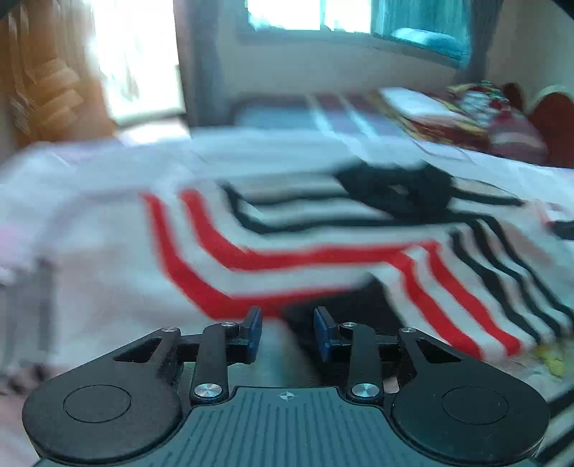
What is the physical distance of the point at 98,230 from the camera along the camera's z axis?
0.616 feet

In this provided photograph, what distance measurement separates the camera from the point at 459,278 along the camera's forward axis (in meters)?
0.174

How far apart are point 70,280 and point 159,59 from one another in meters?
3.355

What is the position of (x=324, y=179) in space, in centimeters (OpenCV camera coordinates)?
(3.7, -6.6, 25.0)

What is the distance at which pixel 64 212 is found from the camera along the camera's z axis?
8.43 inches

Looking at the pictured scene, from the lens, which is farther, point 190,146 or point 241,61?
point 241,61

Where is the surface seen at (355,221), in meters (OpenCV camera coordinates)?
(0.057, -0.022, 0.211)

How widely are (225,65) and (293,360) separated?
70.05 inches

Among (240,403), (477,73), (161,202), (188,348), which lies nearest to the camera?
(240,403)

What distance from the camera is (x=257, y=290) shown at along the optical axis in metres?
0.162

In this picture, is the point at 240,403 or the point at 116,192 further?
the point at 116,192

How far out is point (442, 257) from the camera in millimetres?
188

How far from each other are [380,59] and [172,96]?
239.2 centimetres

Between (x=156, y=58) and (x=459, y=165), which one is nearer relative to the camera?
(x=459, y=165)

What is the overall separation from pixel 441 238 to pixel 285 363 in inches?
6.55

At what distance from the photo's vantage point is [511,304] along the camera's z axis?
152 mm

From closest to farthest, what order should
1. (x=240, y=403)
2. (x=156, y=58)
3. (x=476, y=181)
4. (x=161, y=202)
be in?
(x=240, y=403) < (x=161, y=202) < (x=476, y=181) < (x=156, y=58)

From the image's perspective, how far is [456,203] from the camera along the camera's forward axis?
234mm

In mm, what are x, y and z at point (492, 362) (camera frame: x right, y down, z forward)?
(136, 75, 124)

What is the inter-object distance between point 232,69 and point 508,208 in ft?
5.596

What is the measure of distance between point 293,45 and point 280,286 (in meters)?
1.761

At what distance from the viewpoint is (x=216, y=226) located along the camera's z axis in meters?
0.200

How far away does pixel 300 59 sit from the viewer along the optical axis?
1405 millimetres
